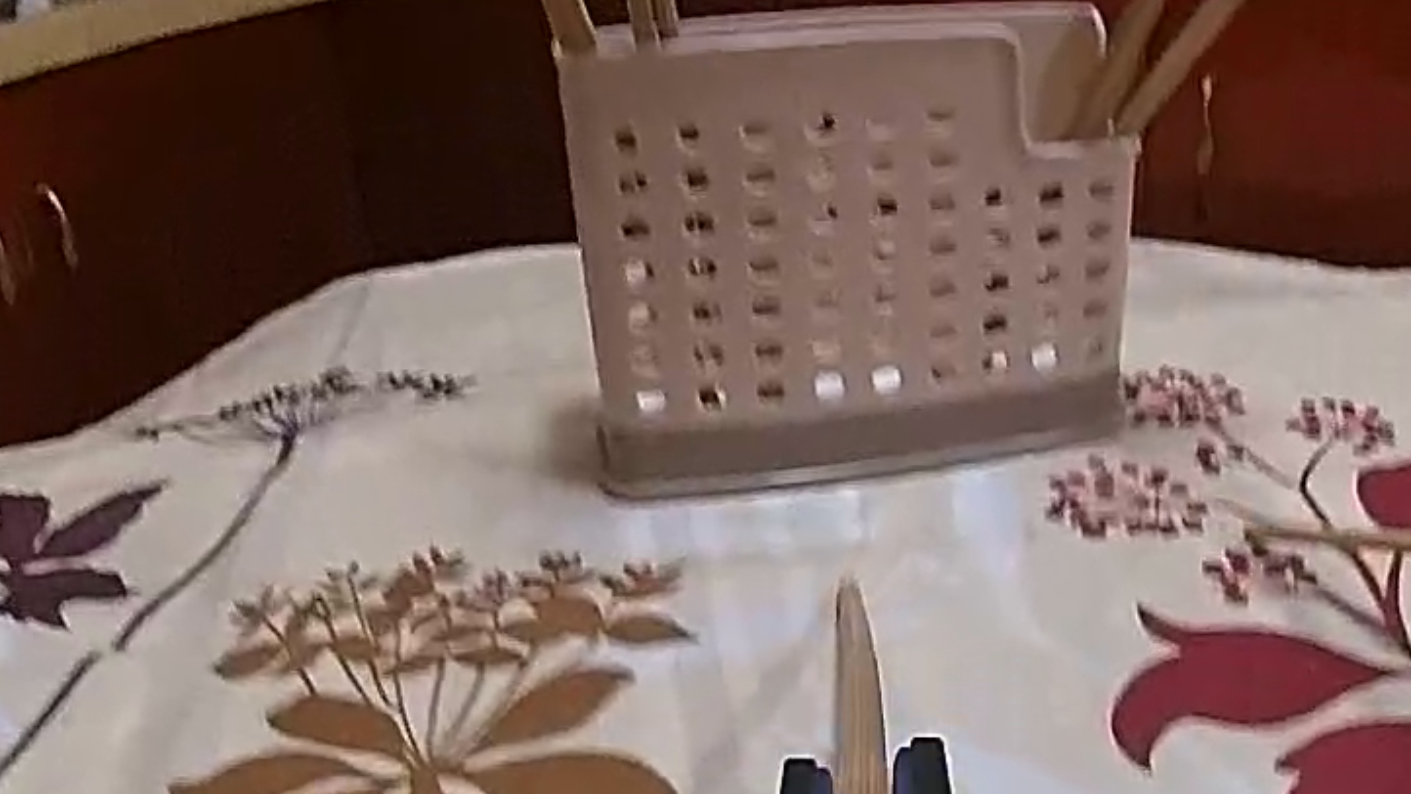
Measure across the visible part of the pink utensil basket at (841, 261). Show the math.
Physical size: about 18.2 cm
Edge pixels: (583, 269), (1131, 210)
Apparent size = sqrt((1131 - 583)^2 + (269 - 210)^2) = 551 px
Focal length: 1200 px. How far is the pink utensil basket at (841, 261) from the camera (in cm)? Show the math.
Distance = focal length * physical size / apparent size = 1200 * 18.2 / 551 = 39.6 cm
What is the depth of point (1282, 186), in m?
0.79
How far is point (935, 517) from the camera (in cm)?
37.8
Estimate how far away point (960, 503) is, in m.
0.39
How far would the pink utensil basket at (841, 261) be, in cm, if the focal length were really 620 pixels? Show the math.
Distance = focal length * physical size / apparent size = 620 * 18.2 / 551 = 20.5 cm
